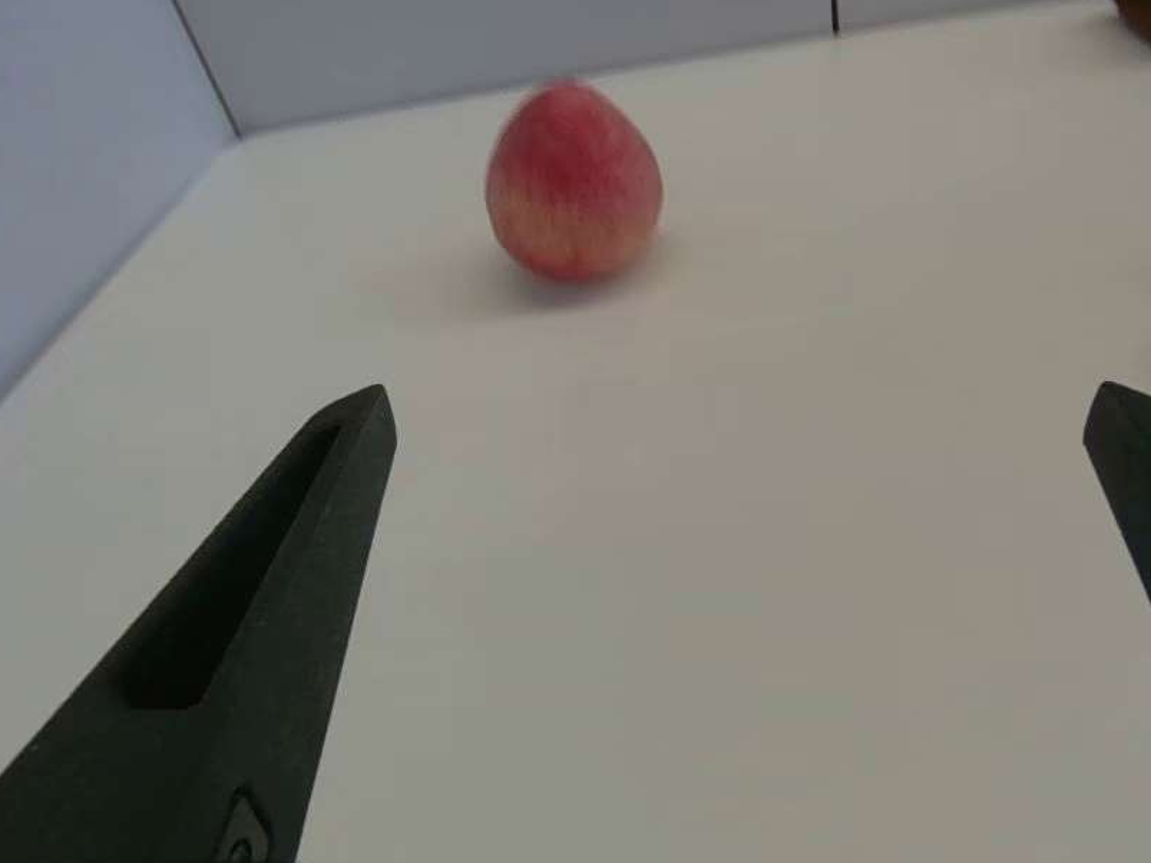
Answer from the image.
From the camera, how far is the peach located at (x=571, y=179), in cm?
The depth is 36 cm.
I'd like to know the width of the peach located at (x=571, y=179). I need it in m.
Something like 0.07 m.
